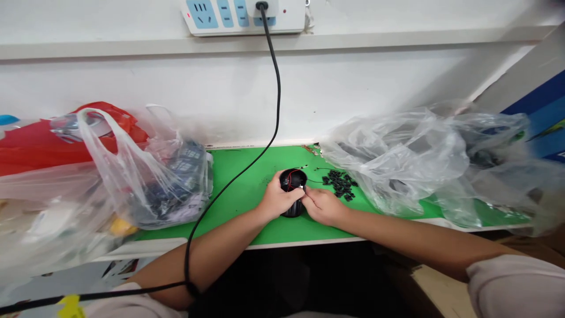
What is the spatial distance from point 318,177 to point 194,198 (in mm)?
308

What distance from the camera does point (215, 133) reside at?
0.46 meters

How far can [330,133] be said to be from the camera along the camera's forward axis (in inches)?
19.35

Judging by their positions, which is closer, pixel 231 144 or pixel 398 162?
pixel 398 162

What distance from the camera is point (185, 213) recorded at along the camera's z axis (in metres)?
0.28

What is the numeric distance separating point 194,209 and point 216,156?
0.24 m

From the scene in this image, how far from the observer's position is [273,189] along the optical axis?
11.62 inches

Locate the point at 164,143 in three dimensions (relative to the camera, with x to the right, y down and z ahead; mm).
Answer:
(-269, -47, 308)

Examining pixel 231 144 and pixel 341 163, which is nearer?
pixel 341 163

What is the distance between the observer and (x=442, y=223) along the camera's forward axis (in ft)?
1.00

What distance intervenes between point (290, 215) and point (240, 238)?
4.39 inches

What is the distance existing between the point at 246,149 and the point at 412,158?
1.446 feet

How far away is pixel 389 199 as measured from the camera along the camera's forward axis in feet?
1.03

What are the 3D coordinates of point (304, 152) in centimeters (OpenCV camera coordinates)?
(6.4, -3.0, 47.9)

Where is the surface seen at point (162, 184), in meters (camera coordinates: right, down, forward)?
(-0.210, 0.057, 0.237)

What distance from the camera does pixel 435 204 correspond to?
12.43 inches

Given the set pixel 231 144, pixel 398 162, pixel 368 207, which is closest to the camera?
pixel 398 162

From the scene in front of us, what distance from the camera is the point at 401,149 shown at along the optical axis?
0.28m

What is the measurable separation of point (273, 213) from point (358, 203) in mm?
213

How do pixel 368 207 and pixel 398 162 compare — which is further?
pixel 368 207

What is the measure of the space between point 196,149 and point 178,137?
0.287 feet

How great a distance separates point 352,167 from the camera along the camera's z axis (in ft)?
0.96

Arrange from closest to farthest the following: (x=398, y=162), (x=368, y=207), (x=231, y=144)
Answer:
(x=398, y=162)
(x=368, y=207)
(x=231, y=144)
